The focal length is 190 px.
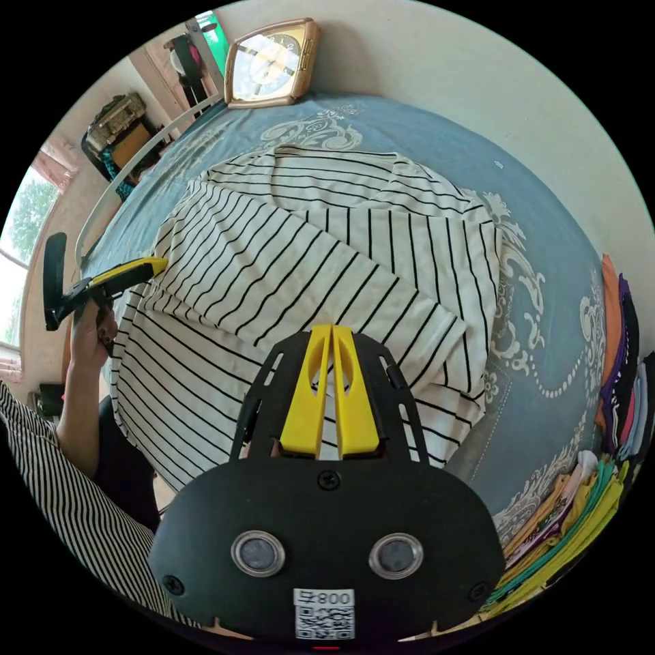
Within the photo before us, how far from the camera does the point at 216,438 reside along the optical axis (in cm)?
22.7

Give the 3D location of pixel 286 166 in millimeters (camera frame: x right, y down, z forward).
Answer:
(-90, -338, 296)

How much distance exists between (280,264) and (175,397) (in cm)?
26.7

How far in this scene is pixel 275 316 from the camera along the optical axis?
23.3cm

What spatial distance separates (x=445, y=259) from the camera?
0.229 meters

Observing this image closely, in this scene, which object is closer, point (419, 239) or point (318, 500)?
point (318, 500)

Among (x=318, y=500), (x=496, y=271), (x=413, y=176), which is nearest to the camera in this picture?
(x=318, y=500)

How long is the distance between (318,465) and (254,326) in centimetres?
21.2

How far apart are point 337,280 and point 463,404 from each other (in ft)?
0.729

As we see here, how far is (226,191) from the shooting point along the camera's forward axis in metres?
0.276

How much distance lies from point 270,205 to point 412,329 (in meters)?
0.285

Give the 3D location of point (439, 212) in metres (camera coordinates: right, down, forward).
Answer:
(0.177, -0.196, 0.246)

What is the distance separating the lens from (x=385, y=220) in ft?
0.796

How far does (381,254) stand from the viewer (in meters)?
0.237

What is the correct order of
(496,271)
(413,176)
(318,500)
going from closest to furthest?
1. (318,500)
2. (496,271)
3. (413,176)

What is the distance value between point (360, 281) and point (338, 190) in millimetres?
180

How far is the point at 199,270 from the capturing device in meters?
0.258

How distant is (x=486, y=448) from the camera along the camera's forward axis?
7.43 inches

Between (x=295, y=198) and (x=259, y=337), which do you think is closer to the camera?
(x=259, y=337)

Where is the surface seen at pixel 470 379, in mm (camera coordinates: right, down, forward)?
(169, 56, 191)

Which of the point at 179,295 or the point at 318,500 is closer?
the point at 318,500

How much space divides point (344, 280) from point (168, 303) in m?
0.296

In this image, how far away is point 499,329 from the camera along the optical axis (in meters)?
0.215
